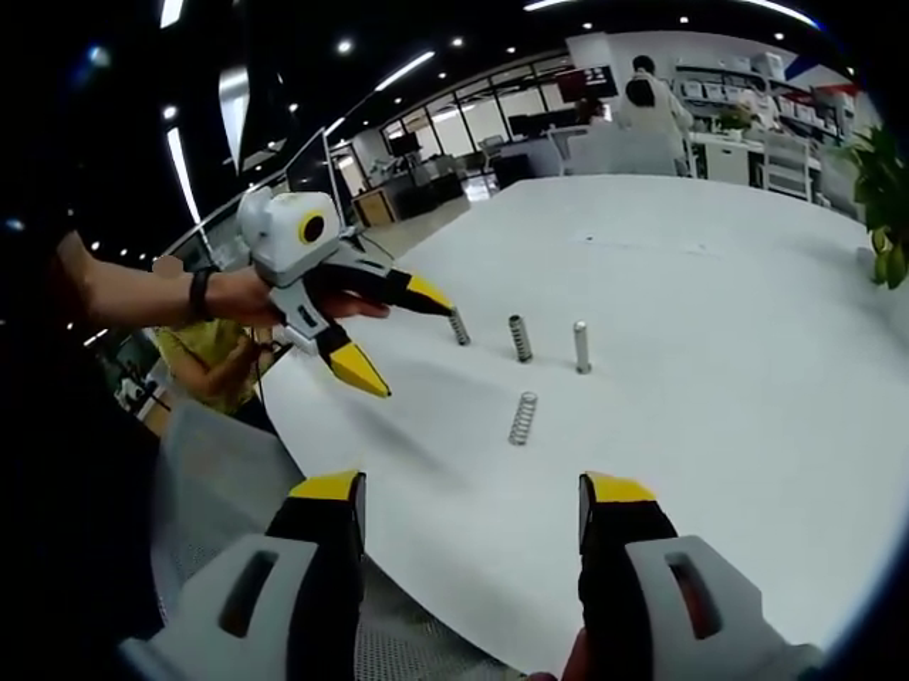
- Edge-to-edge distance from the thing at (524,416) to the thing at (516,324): 4.6 cm
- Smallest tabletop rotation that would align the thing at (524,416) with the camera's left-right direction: 67°
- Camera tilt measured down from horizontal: 35°
